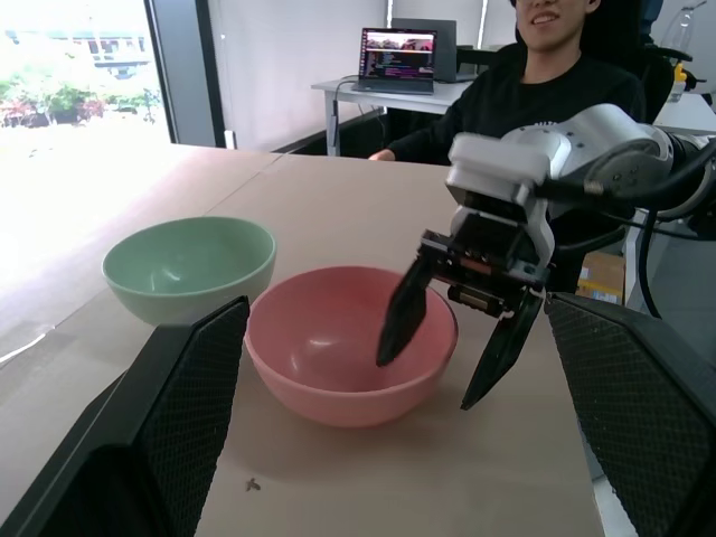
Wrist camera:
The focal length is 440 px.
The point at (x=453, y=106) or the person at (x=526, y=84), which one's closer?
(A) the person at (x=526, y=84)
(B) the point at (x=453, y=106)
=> A
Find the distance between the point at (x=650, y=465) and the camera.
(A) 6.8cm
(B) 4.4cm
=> A
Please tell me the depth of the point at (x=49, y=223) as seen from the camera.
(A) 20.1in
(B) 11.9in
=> A
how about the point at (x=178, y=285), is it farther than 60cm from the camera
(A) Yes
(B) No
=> B
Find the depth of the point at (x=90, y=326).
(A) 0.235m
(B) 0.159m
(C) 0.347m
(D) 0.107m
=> C
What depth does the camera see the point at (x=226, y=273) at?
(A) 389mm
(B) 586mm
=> A
